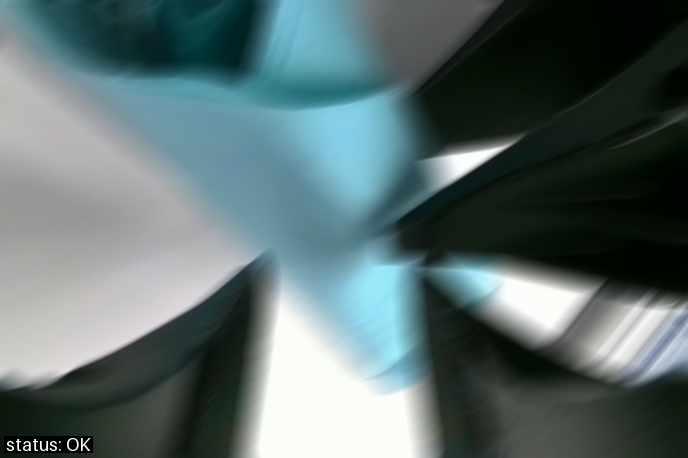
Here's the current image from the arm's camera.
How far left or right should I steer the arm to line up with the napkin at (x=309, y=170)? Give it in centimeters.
left: 0.4 cm
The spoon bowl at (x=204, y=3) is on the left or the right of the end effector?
left
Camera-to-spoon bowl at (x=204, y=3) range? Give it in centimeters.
13.1 cm
